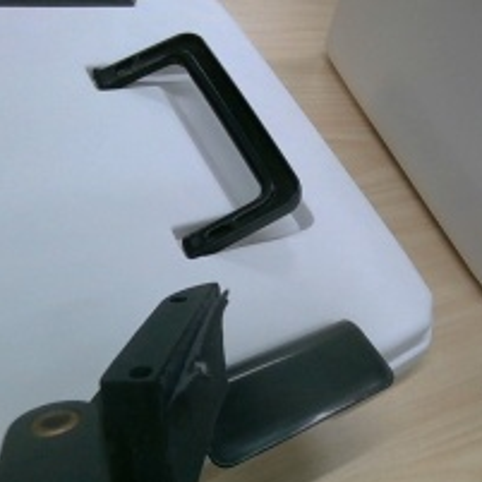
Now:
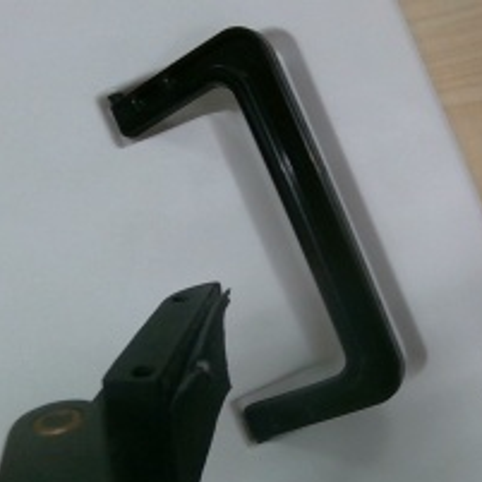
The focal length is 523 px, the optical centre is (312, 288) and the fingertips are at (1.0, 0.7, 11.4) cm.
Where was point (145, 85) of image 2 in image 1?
[121, 62]
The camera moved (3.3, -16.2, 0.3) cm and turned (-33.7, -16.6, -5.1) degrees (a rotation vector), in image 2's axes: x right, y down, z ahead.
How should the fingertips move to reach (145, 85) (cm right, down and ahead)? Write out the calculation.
Match in image 1: (121, 62)
Lens distortion: small
Corrected for the turn = (121, 62) rotated by (33.7, 16.6, 5.1) degrees = (267, -490)
Disparity in y = -490 - 85 = -575 px
Pixels from centre = -490 - 288 = -778 px
Depth = (focal length * move down - pixels from centre * move ahead) / disparity = (523 * (-16.2) - (-778) * 0.3) / (-575) = (-8472.6 - (-233.4)) / (-575) = -8239.2 / (-575) = 14.3 cm
Right of the camera = (x - centre x) * depth / focal length = (145 - 312) * 14.3 / 523 = -4.6 cm
Down from the camera = (y - centre y) * depth / focal length = (85 - 288) * 14.3 / 523 = -5.6 cm
Offset = (right, down, depth) - fingertips = (-4.6, -5.6, 14.3) - (1.0, 0.7, 11.4) = (-5.6, -6.3, 2.9) cm
Would the fingertips close on that exact spot? no
